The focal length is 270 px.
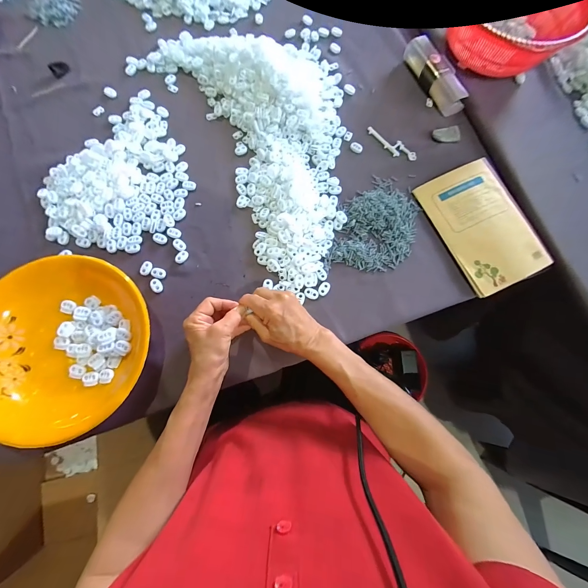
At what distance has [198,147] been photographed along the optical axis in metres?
0.476

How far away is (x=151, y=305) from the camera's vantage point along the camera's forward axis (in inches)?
16.12

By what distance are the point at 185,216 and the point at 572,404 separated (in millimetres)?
743

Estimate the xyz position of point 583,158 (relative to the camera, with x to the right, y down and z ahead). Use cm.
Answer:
(52.5, -24.6, 48.5)

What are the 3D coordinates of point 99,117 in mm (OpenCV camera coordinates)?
(-354, -321, 486)

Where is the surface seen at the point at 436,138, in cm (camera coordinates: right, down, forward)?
(26.2, -28.5, 49.2)

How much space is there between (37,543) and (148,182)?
1058 millimetres

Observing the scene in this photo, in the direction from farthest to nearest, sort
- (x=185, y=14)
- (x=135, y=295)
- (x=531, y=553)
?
(x=185, y=14), (x=135, y=295), (x=531, y=553)

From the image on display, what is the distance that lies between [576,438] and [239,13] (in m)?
1.035

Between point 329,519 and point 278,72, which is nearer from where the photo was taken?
point 329,519

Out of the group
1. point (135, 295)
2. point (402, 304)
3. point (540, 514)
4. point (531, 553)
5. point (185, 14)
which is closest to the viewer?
point (531, 553)

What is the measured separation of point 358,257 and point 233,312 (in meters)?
0.213

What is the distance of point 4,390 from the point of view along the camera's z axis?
36.3cm

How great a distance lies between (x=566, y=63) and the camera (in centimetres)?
51.7

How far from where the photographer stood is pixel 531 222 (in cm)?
44.5

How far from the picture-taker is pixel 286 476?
0.910ft

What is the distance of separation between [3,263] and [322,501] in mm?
604

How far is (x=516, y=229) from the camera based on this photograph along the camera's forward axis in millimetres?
436

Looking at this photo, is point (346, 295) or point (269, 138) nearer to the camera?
point (346, 295)

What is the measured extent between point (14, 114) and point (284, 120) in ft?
1.605

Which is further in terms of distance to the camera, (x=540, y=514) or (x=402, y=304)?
(x=540, y=514)

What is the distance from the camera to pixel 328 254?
0.430m

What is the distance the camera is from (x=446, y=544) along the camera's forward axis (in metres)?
0.207
